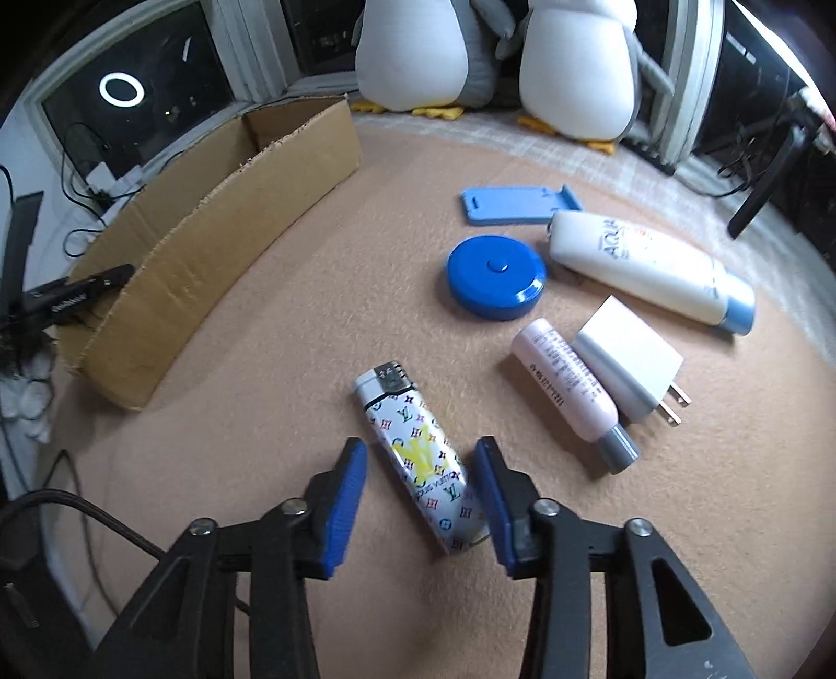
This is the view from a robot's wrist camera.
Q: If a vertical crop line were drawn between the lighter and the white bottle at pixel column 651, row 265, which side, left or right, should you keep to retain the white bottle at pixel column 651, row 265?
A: right
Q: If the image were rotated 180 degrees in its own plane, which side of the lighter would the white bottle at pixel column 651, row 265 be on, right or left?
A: left
